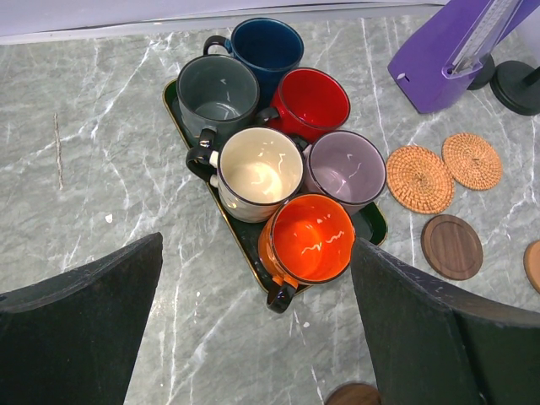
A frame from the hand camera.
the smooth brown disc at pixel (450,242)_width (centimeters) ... 9.1
